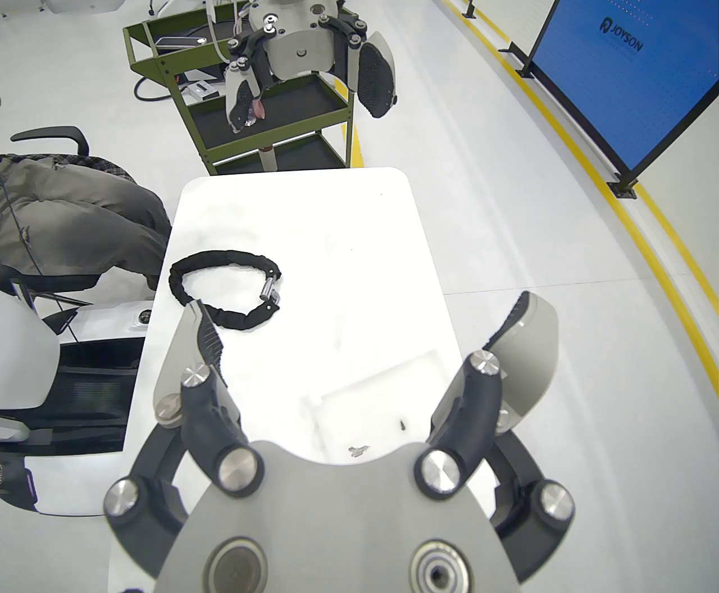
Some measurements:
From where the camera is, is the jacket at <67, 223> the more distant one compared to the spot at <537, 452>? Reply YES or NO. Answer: NO.
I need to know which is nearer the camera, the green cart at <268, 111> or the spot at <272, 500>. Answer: The spot at <272, 500>, I think.
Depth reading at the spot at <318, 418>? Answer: Depth: 43.5 centimeters.
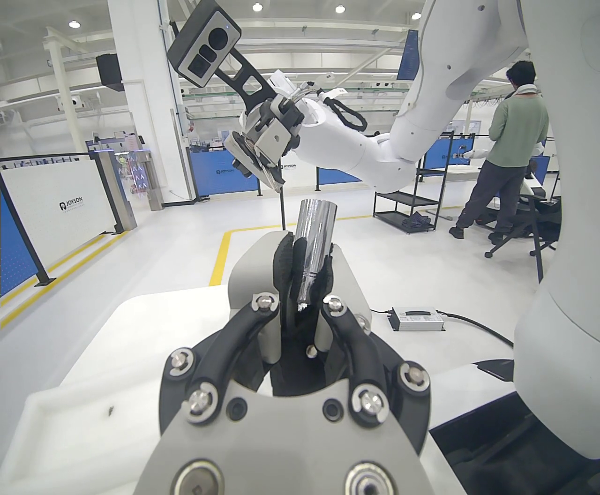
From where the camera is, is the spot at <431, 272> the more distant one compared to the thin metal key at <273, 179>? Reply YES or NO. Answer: YES.
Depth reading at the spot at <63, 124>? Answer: Depth: 386.3 centimeters.
